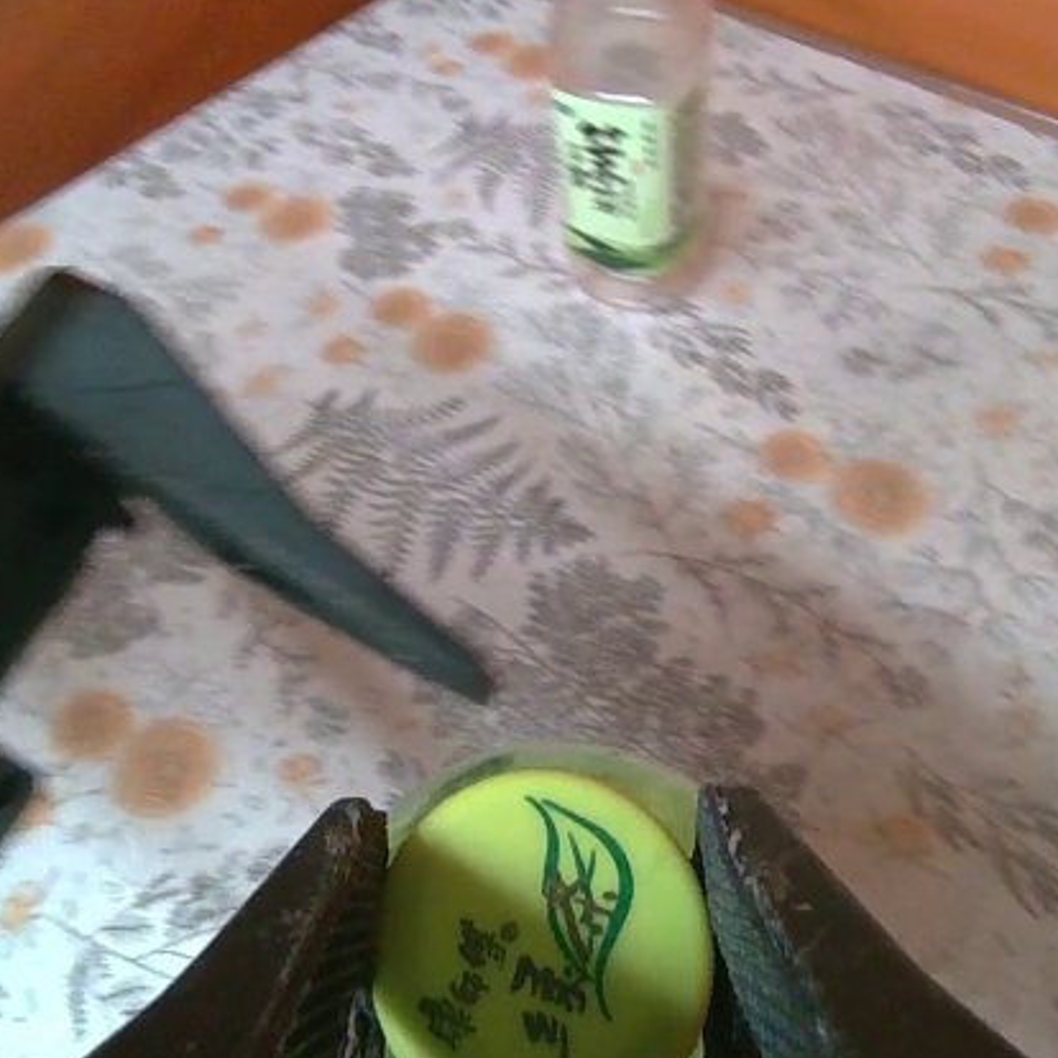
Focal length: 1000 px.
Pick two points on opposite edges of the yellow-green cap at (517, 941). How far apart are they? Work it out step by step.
True span ≈ 2.1 cm
Opposite edges: (382, 941), (709, 941)
Span in pixels = 709 − 382 = 327 px
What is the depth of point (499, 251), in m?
0.534
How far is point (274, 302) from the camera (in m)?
0.531
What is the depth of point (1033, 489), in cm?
40.8
